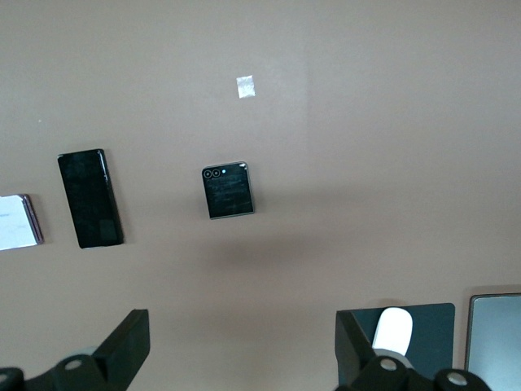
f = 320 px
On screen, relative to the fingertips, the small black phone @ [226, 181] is higher.
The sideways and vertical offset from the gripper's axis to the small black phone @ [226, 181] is 4.8 cm to the left and 6.1 cm up.
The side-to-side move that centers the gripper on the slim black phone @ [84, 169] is 27.4 cm to the left.
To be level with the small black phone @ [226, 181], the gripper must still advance 34.4 cm.
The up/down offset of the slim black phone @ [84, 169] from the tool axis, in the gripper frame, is 8.0 cm up.
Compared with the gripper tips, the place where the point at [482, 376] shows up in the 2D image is lower.
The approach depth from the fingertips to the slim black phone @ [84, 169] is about 34.2 cm.
